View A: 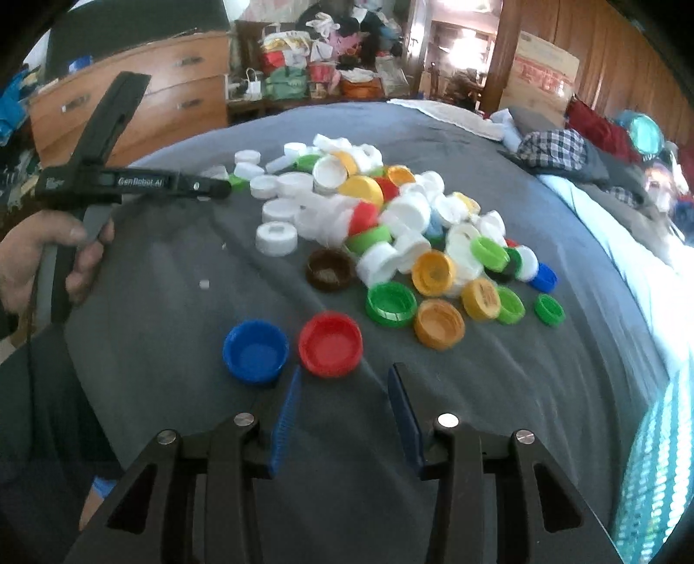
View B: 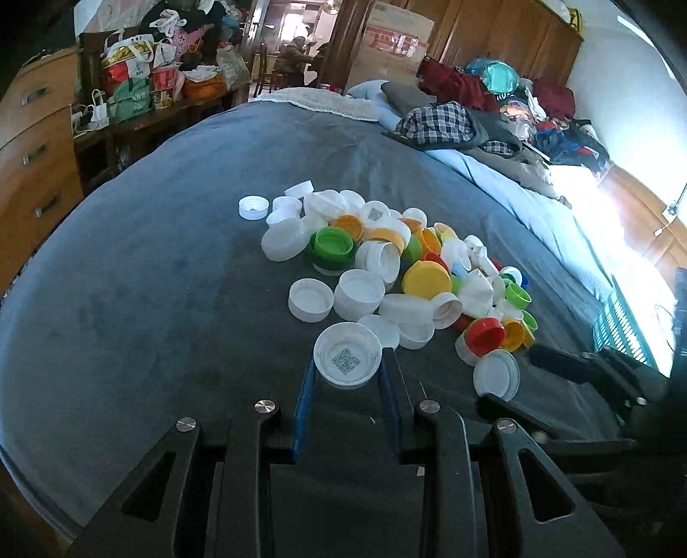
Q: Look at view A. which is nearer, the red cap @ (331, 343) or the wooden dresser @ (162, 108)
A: The red cap.
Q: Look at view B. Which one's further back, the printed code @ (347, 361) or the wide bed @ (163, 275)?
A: The wide bed.
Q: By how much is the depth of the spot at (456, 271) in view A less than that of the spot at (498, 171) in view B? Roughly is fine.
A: 49 centimeters.
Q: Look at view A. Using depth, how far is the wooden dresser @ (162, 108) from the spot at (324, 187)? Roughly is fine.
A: About 94 centimeters.
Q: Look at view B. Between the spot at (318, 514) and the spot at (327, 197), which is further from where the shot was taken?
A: The spot at (327, 197).
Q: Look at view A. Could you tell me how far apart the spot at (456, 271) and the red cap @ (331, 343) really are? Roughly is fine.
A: About 10 centimeters.
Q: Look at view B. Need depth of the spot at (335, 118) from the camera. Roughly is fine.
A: About 64 centimeters.
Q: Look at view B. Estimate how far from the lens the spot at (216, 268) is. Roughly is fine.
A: About 18 centimeters.
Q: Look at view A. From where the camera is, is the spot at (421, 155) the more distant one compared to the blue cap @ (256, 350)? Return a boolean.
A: True
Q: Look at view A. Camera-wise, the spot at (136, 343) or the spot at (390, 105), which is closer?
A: The spot at (136, 343).
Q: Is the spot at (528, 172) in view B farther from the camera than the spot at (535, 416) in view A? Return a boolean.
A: True
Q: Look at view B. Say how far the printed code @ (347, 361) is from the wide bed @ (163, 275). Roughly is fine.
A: About 15 centimeters.
